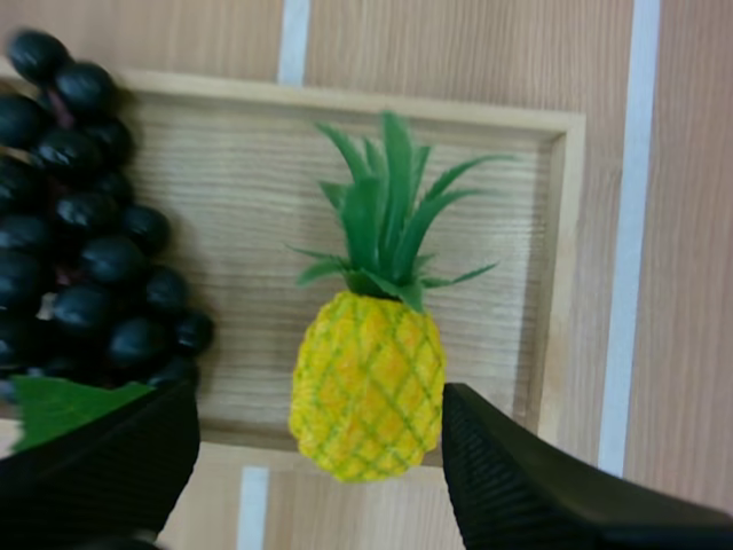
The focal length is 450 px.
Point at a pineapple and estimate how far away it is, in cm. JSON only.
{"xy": [367, 383], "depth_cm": 14.2}
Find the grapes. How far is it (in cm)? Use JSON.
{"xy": [87, 246], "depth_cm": 16.2}
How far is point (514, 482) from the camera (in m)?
0.07
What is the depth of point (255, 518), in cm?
20.8
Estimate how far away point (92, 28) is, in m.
0.21
